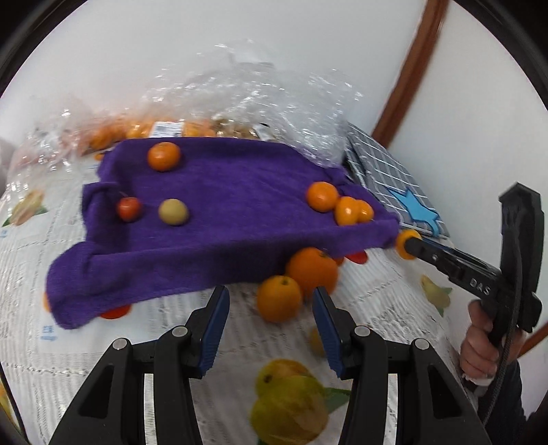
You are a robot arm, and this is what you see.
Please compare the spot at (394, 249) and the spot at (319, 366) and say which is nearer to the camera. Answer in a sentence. Checking the spot at (394, 249) against the spot at (319, 366), the one with less depth is the spot at (319, 366).
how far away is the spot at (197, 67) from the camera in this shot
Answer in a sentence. Seen from the camera, the spot at (197, 67) lies at a depth of 0.289 metres.
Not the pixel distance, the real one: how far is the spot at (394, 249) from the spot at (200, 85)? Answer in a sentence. The spot at (394, 249) and the spot at (200, 85) are 0.444 metres apart.
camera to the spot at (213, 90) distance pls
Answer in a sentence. The depth at the spot at (213, 90) is 0.325 metres.
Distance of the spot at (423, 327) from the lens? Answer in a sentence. The z-distance from the camera to the spot at (423, 327) is 0.171 metres.
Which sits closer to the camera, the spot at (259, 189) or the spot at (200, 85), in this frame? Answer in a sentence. Checking the spot at (259, 189) against the spot at (200, 85), the one with less depth is the spot at (259, 189).
